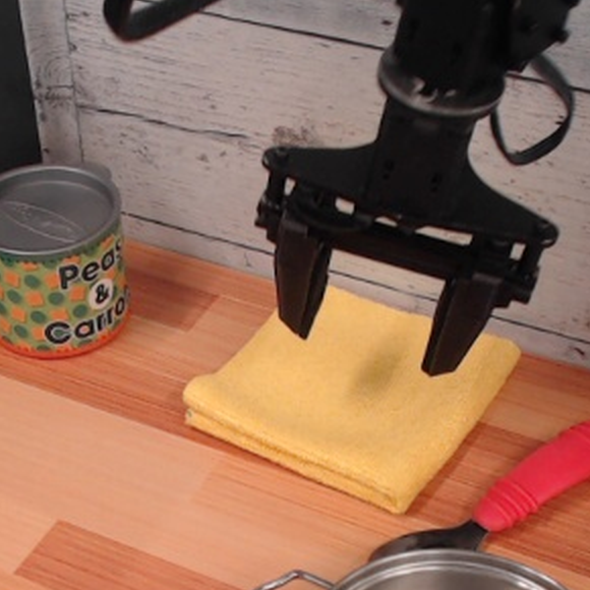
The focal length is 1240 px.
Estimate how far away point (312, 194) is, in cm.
43.3
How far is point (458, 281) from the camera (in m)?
0.426
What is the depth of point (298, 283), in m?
0.448
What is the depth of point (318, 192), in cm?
43.5
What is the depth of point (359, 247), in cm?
44.0
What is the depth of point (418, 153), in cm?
39.9
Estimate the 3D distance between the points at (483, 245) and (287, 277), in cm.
7.0
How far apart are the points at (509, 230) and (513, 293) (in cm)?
2.7
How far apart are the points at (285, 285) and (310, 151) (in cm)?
4.8
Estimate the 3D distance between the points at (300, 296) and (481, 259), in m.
0.067
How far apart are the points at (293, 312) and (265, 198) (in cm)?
4.4
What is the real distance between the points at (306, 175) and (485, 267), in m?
0.069
